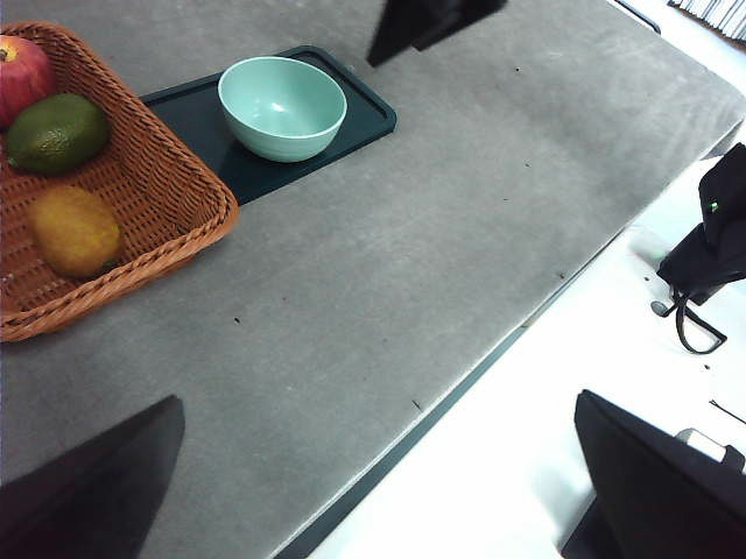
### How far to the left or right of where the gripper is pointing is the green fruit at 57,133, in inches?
Should be 10.0 inches to the left.

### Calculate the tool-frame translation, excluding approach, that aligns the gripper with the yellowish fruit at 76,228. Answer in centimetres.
It's 21.4 centimetres to the left and 2.5 centimetres down in the gripper's frame.

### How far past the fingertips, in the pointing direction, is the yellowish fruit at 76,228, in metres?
About 0.255 metres, forward only.

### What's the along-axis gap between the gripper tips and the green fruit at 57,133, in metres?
It's 0.325 metres.

